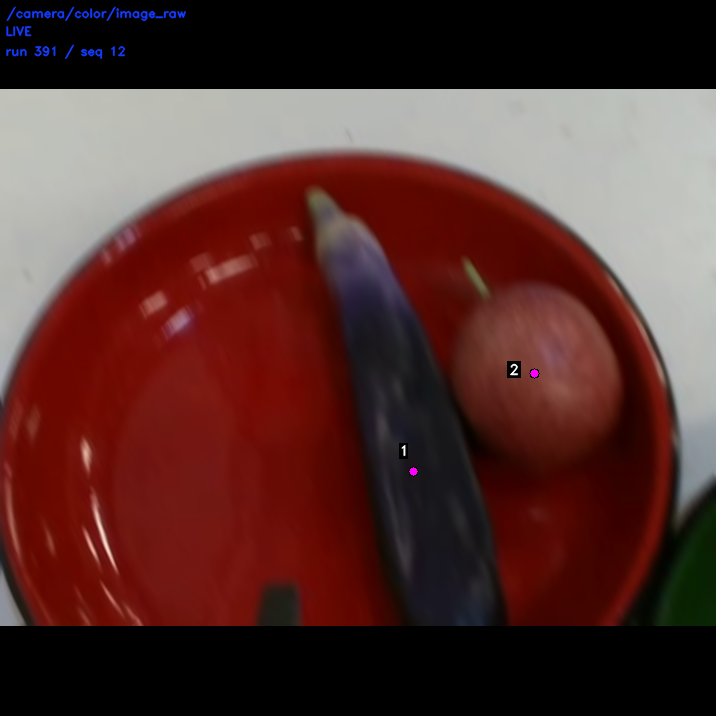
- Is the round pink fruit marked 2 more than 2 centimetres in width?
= yes
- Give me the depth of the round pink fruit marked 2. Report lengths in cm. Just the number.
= 32.3
